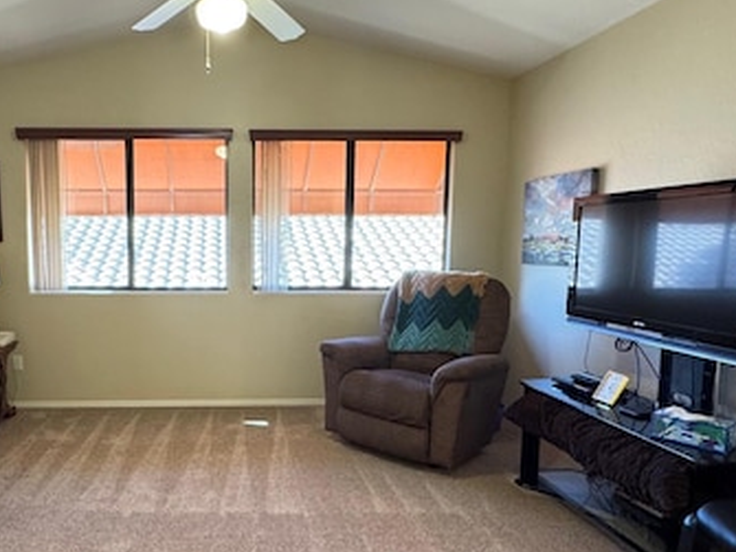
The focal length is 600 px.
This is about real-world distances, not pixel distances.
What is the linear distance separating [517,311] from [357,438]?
5.49 feet

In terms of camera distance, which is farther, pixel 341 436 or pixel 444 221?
pixel 444 221

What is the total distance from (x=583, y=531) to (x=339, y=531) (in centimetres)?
112

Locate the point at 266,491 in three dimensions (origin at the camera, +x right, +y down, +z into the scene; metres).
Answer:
(-0.55, 1.14, 3.06)

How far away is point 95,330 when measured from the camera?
426 cm

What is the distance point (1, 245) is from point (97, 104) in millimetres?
1295

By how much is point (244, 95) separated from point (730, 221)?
314cm

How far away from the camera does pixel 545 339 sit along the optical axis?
4.30 meters

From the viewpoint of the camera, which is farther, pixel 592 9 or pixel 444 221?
pixel 444 221

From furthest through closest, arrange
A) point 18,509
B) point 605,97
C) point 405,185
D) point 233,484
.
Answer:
point 405,185, point 605,97, point 233,484, point 18,509

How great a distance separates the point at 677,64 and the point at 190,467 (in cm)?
322

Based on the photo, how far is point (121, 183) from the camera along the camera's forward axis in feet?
14.3

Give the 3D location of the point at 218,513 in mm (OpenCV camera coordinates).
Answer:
(-736, 1157, 2764)

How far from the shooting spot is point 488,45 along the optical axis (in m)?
4.23

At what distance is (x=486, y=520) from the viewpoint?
2.98m

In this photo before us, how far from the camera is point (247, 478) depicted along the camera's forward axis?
3199mm

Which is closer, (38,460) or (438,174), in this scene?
(38,460)

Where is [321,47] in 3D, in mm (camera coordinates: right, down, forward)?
(-393, -1695, 4550)

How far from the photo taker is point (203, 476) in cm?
318

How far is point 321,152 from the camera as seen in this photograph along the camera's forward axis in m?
4.71

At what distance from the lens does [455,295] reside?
4186 millimetres

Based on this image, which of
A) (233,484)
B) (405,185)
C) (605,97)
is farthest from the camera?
(405,185)

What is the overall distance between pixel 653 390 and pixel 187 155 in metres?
3.36
